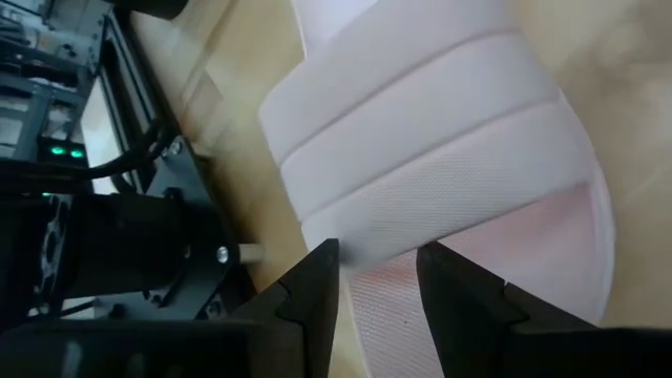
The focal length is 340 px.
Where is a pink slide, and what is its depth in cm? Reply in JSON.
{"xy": [427, 140], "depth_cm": 10.9}
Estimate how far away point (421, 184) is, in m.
0.108
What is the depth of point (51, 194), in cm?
17.3
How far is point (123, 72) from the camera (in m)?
0.350
